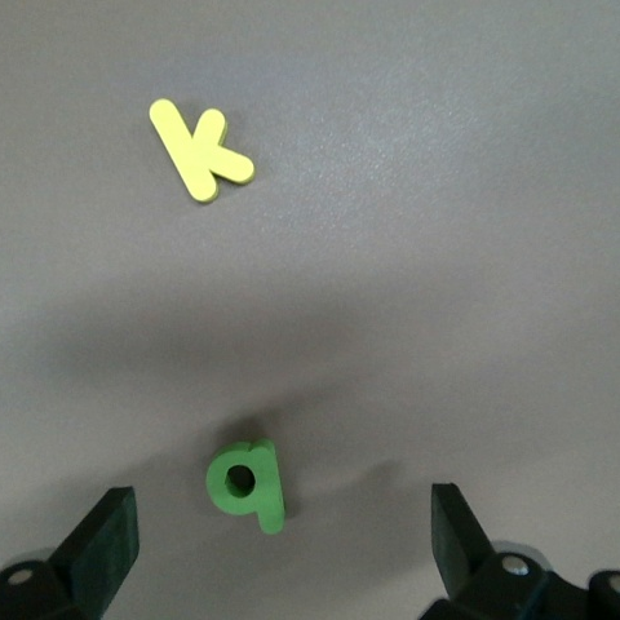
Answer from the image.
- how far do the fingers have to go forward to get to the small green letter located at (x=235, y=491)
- Approximately 0.010 meters.
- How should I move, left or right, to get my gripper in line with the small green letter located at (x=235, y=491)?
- Left.
